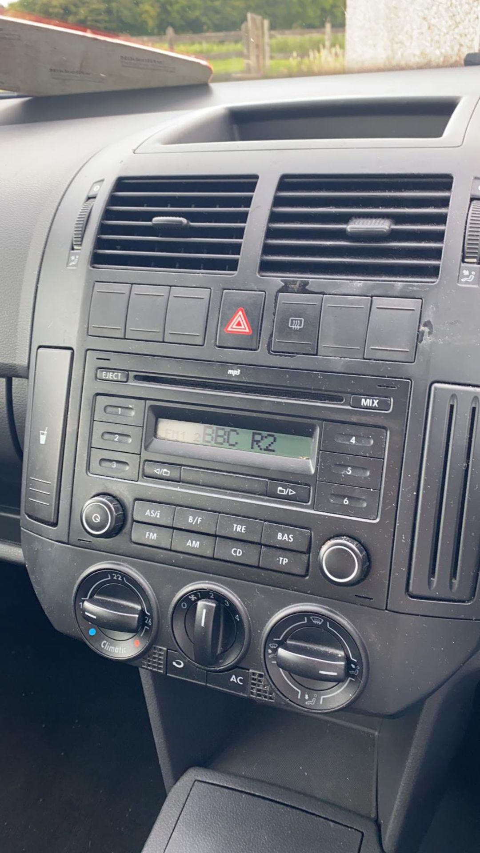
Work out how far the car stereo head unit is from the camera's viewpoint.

About 590 mm.

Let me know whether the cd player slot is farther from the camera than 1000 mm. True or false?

False.

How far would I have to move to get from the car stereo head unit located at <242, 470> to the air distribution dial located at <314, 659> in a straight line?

About 112 mm.

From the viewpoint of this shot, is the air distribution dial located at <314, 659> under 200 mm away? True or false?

False.

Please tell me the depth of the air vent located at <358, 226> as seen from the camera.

About 570 mm.

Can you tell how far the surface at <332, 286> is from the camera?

About 569 mm.

